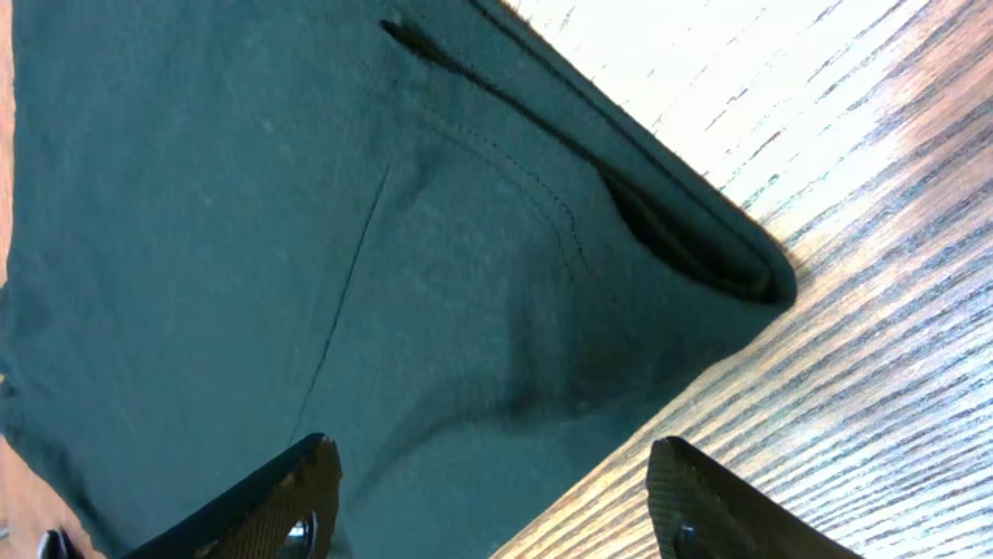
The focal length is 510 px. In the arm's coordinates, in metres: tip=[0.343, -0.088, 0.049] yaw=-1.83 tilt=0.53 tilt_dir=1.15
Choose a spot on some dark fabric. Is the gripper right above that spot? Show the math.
Dark fabric: at (366, 243)
Where the gripper would land: (596, 340)
Gap right in the picture ≈ -0.087 m
Gap up in the picture ≈ 0.015 m
Picture right, in the arm's axes = (cos(yaw), sin(yaw)) = (cos(-1.83), sin(-1.83)) = (-0.256, -0.967)
Picture up, in the arm's axes = (-sin(yaw), cos(yaw)) = (0.967, -0.256)
Move = gap right * picture right + gap up * picture up = -0.087 * (-0.256, -0.967) + 0.015 * (0.967, -0.256) = (0.037, 0.080) m
Target = tip + move = (0.343, -0.088) + (0.037, 0.080) = (0.380, -0.008) m
Length of the move = sqrt(0.037^2 + 0.080^2) = 0.088 m
Lined up (within 0.02 m)? 0.088 >= 0.02, so no
